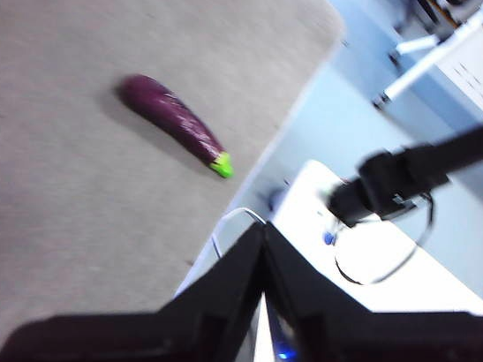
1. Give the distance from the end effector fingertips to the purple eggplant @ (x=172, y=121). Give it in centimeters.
38.4 centimeters
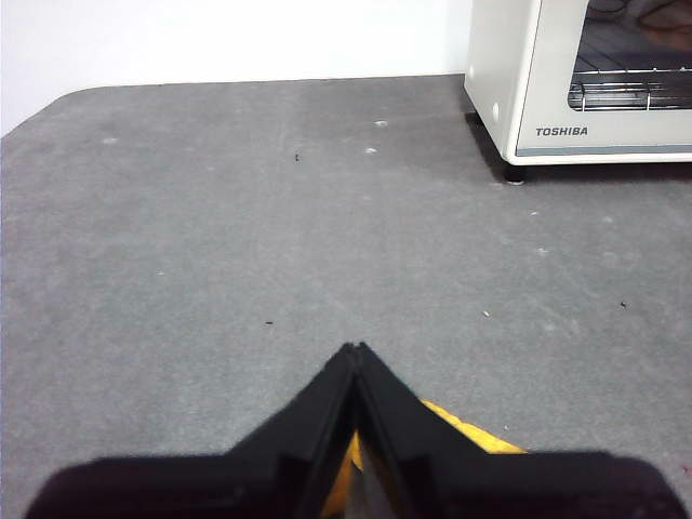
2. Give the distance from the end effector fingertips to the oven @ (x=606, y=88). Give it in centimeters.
36.1 centimeters
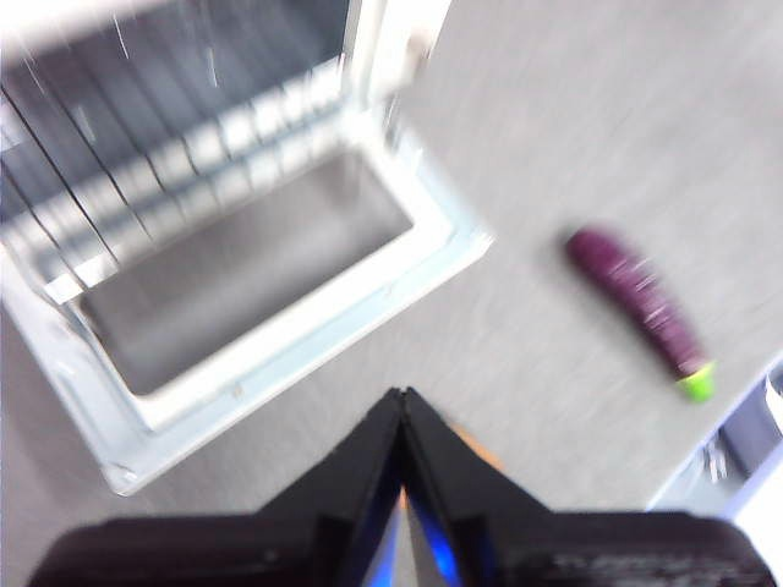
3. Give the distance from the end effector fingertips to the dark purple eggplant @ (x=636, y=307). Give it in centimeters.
38.4 centimeters
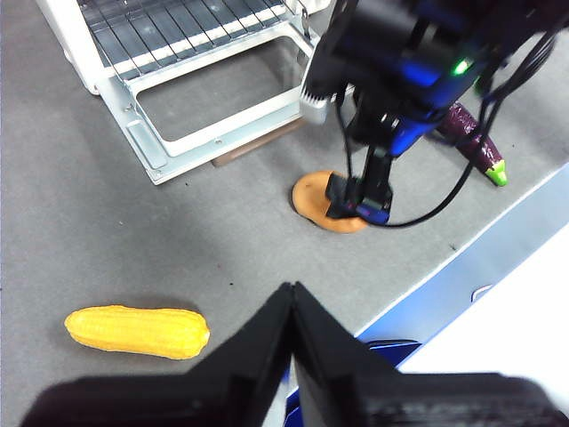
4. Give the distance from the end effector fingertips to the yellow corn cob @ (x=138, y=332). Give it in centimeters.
30.3 centimeters
